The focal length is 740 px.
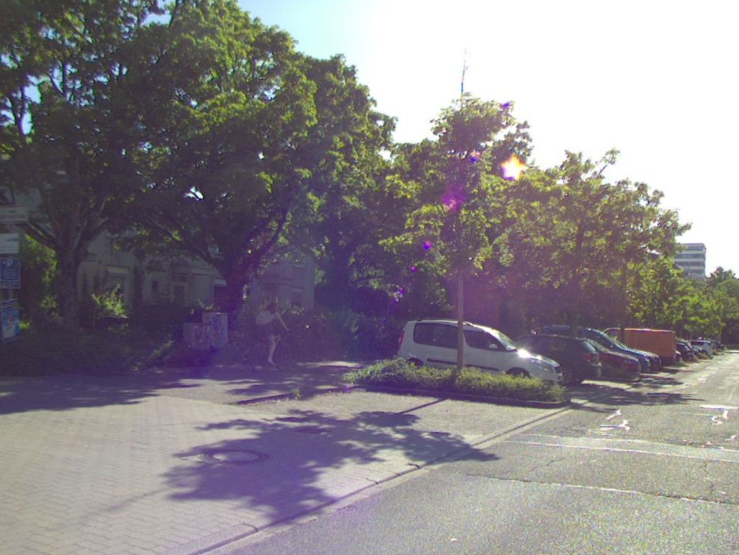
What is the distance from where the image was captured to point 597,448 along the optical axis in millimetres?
9193

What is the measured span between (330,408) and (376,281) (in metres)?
43.0

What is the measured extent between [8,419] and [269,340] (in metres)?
9.36

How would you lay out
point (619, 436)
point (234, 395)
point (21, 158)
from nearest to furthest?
point (619, 436), point (234, 395), point (21, 158)

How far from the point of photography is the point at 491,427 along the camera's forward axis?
11.0 m

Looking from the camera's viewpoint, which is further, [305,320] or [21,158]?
[305,320]

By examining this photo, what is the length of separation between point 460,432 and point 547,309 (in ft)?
156

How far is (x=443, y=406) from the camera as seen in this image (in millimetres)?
13406

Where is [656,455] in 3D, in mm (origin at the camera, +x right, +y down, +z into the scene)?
(3404, 2034, 8664)

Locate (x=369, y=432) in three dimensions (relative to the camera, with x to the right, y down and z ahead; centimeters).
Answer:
(0, 198, 971)

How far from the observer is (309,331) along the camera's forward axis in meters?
24.0

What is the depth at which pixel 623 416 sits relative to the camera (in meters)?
13.0

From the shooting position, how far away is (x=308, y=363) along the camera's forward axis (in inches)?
847

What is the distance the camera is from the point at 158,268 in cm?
2743

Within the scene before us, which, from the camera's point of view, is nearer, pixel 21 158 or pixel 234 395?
pixel 234 395

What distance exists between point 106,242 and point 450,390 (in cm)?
1986

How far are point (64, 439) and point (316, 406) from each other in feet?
16.3

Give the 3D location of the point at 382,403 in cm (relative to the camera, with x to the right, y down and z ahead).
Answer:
(25, 220, 1330)

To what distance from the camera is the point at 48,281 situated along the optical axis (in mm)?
26185

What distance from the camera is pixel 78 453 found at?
747 cm

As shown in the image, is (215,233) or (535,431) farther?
(215,233)

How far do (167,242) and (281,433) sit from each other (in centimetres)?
2052

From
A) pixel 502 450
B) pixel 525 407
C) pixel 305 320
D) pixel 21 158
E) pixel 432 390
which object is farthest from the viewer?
pixel 305 320
